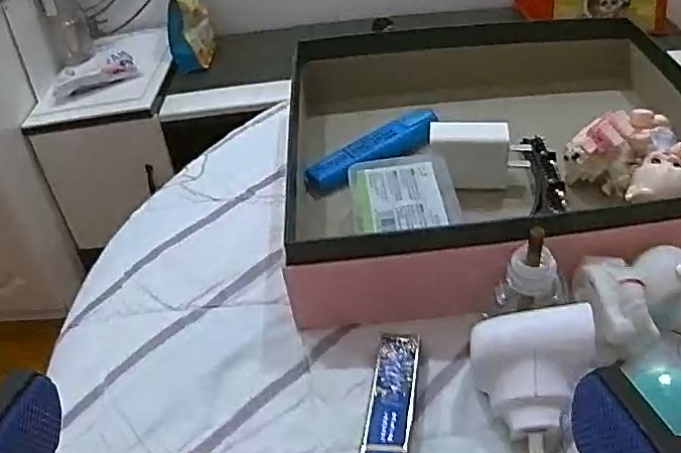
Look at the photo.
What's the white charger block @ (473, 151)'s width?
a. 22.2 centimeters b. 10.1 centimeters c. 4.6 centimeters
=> c. 4.6 centimeters
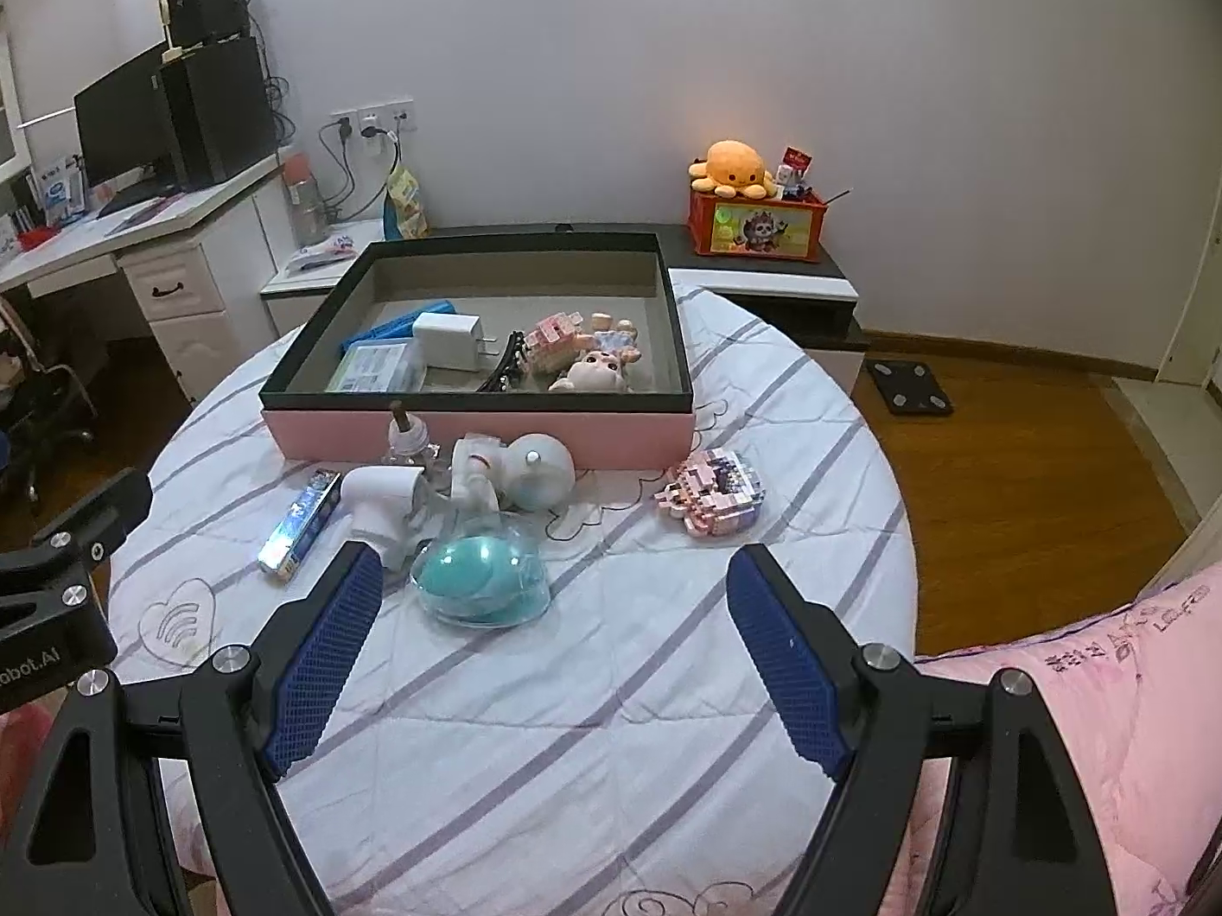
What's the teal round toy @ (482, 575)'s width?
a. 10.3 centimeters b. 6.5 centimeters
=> b. 6.5 centimeters
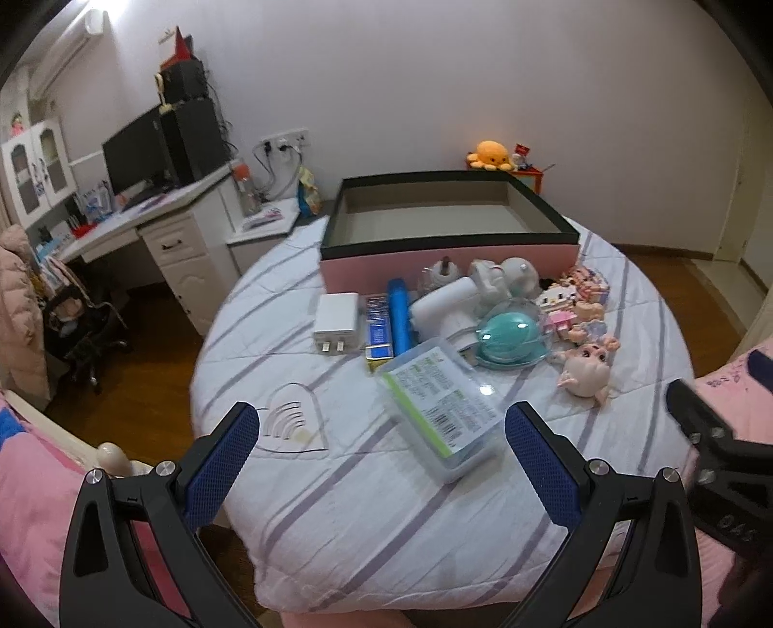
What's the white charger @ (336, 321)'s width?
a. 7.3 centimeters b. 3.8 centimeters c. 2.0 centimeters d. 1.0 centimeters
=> b. 3.8 centimeters
